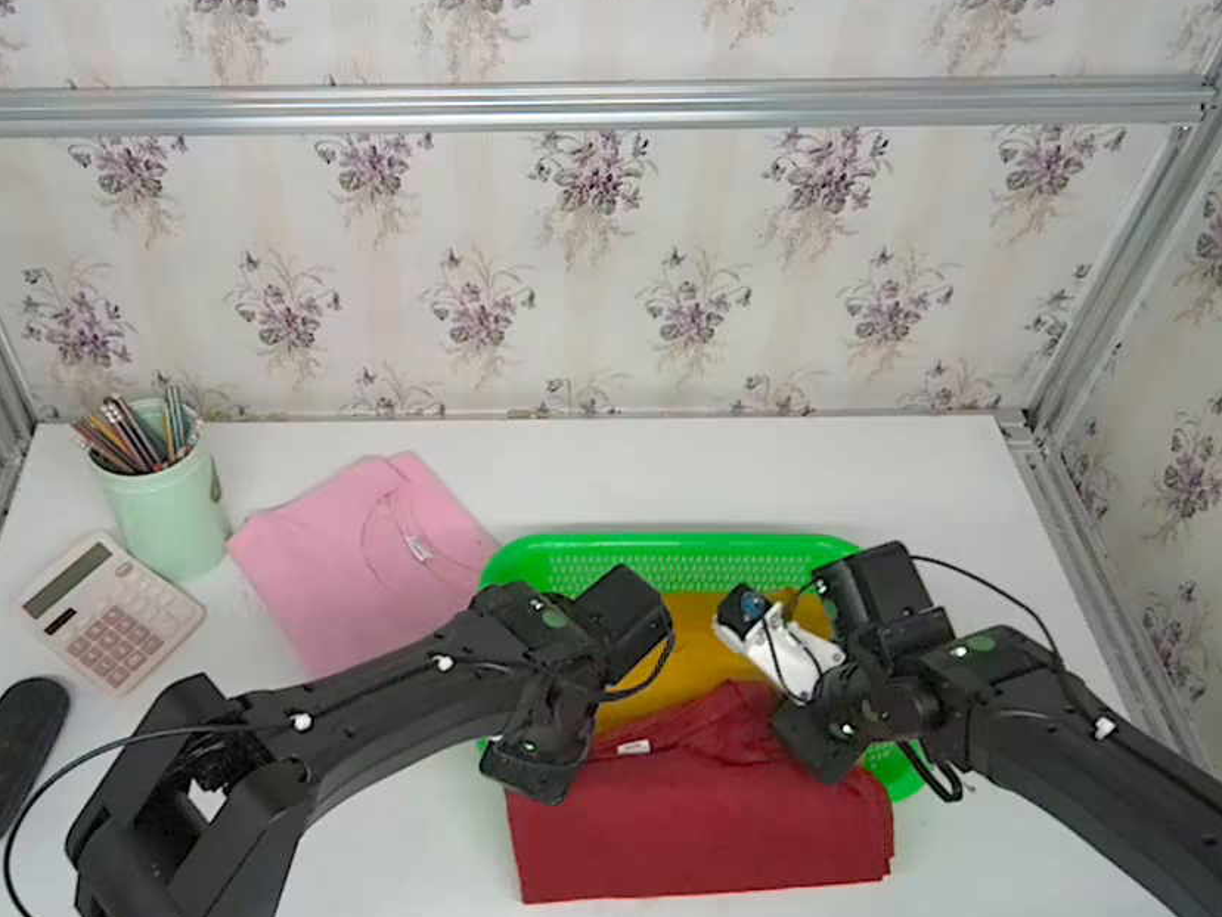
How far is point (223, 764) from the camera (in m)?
0.534
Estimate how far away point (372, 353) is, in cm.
120.9
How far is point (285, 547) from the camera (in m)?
1.100
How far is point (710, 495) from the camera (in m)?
1.154
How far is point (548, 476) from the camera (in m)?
1.201
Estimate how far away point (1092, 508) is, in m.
1.206
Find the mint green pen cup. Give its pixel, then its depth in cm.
(171, 520), 104.6 cm
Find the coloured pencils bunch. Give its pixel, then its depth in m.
(118, 439), 1.025 m
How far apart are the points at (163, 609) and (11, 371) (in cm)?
36.5
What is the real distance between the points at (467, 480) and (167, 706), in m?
0.701
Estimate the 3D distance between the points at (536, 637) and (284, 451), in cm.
68.1
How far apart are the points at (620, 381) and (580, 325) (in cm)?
9.4
